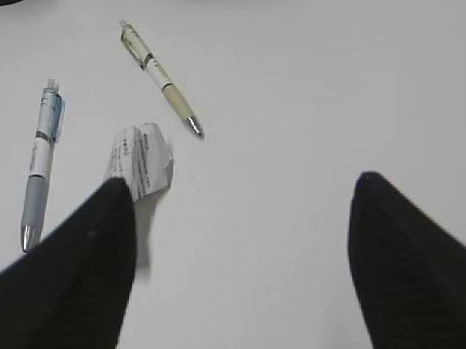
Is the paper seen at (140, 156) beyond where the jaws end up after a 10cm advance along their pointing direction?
yes
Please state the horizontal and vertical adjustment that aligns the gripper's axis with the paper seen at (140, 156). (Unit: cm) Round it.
7cm to the left / 11cm down
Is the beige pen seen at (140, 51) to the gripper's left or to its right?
left
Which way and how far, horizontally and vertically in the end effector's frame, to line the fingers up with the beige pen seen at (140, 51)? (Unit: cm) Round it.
8cm to the left / 7cm down
